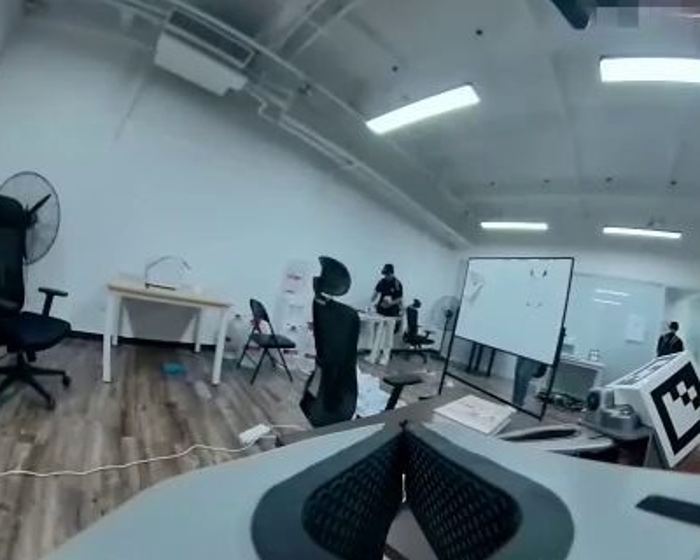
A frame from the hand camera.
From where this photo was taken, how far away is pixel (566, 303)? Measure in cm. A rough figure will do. The depth is 162 cm.
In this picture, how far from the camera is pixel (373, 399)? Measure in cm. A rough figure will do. Depth: 143 cm.
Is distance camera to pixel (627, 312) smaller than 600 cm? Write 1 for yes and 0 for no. 1
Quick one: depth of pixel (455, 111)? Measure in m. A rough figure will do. 3.04 m or so.
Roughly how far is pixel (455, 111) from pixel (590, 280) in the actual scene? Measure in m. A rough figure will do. They're about 3.84 m apart.
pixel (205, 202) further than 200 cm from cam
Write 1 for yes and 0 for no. 1
